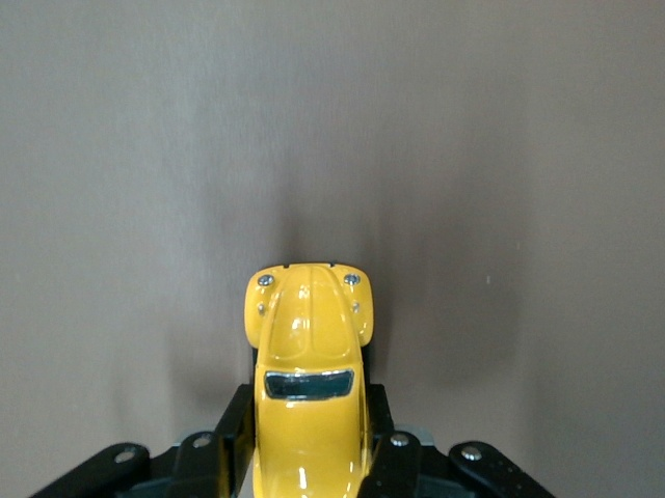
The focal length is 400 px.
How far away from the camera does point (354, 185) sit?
156 millimetres

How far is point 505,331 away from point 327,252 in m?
0.081

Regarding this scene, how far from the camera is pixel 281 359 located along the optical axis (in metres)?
0.134

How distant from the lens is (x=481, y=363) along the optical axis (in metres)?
0.167

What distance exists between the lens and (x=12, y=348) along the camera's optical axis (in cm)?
15.3

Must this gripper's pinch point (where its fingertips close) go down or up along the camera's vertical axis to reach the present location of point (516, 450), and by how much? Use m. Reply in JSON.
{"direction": "down", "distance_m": 0.023}

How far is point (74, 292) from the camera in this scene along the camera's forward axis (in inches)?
6.02

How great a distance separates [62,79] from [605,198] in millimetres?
215

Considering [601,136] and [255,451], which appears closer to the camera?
[255,451]

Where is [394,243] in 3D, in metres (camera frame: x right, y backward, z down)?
(0.023, -0.159, -0.004)

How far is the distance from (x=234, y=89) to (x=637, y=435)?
22.3 cm

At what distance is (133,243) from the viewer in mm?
153

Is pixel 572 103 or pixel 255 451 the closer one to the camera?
pixel 255 451

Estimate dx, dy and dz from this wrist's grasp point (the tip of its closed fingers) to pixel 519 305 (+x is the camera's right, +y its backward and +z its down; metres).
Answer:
(0.086, -0.001, -0.041)

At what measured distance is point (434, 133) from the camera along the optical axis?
156mm

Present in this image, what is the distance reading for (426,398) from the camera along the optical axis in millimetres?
167

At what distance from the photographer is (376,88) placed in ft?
0.503

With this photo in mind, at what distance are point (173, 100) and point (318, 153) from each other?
2.25 inches

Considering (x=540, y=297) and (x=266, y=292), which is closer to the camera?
(x=266, y=292)

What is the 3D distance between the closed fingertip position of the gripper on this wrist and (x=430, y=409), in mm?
50

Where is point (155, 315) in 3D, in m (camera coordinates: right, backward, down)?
(-0.070, -0.156, 0.024)

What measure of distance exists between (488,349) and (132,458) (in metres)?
0.133

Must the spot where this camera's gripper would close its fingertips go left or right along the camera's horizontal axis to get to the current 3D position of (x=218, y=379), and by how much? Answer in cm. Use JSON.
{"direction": "left", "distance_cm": 3.6}

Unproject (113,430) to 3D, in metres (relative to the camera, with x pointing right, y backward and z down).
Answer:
(-0.088, -0.159, 0.070)
